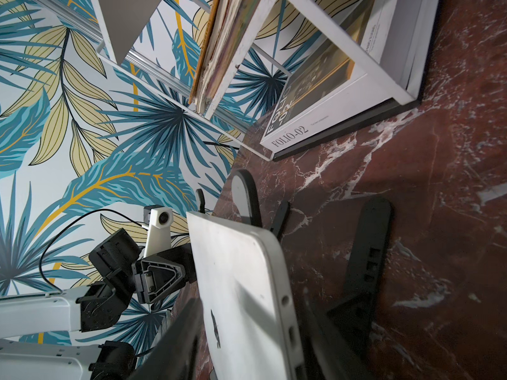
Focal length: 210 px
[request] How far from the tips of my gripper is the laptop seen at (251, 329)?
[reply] roughly 0.9 cm
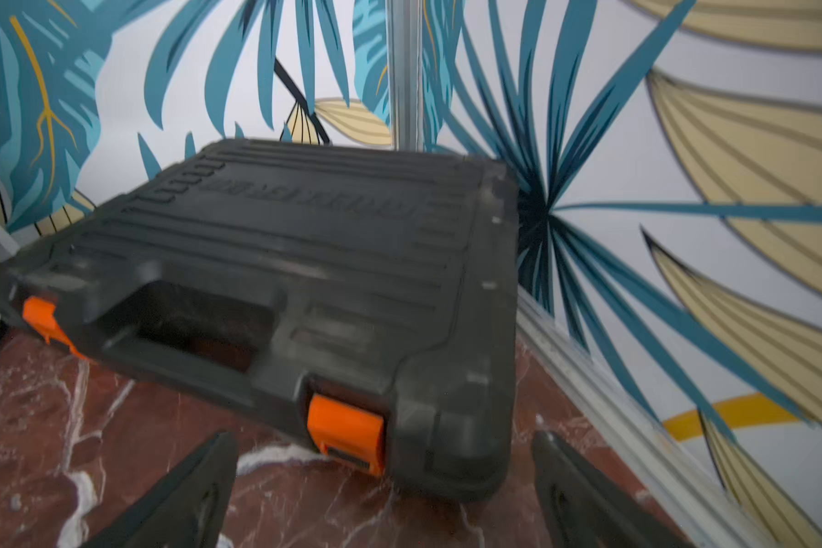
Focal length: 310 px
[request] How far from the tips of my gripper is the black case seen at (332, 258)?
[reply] roughly 13.0 cm
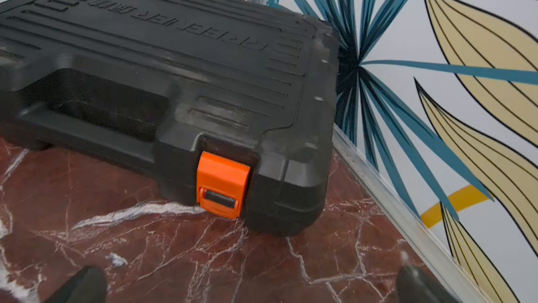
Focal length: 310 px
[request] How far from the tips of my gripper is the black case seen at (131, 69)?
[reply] roughly 21.4 cm
